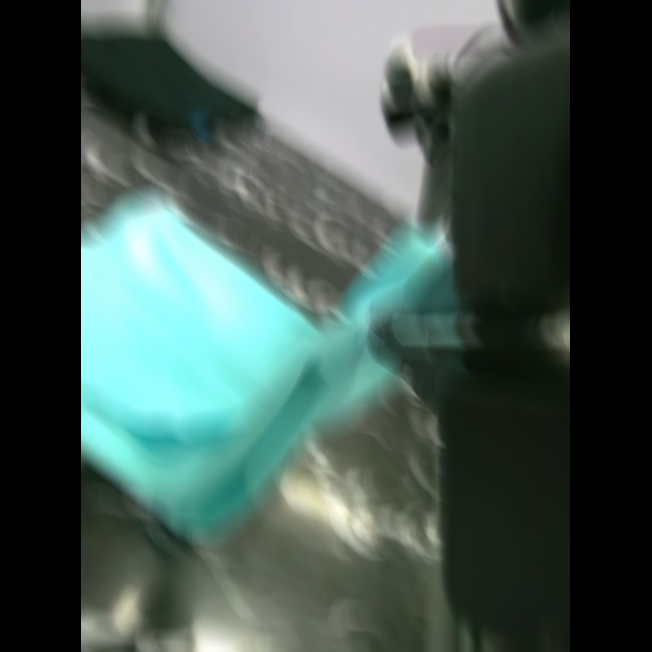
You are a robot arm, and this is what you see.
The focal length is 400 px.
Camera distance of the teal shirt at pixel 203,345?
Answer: 310 mm
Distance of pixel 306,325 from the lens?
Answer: 376 mm
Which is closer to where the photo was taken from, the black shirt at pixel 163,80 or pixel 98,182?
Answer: pixel 98,182
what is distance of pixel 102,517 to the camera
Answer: 216 mm
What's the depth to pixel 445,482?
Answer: 35 mm
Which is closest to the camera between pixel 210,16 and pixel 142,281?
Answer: pixel 142,281
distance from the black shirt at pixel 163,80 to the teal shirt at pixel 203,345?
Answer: 497 mm
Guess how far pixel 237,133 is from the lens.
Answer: 642 mm
